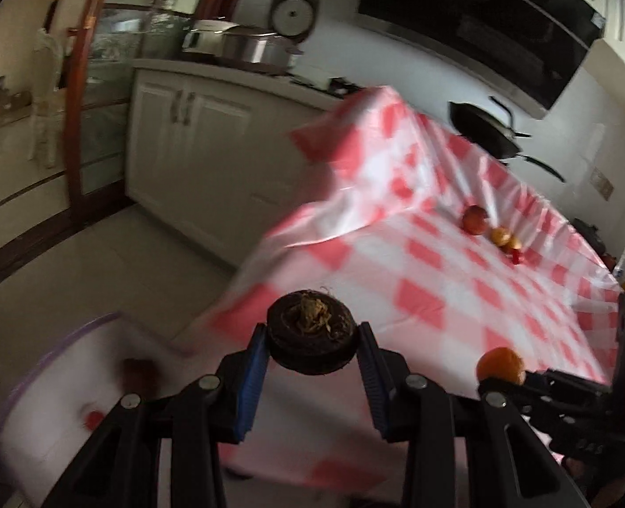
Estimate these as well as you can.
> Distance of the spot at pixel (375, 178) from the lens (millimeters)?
321 mm
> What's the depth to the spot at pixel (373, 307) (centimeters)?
22 cm
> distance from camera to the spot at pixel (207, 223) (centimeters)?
99 cm
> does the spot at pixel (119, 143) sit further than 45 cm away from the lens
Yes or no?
Yes
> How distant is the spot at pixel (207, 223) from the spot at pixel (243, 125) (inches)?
16 in
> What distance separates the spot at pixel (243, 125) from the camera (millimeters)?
741 mm
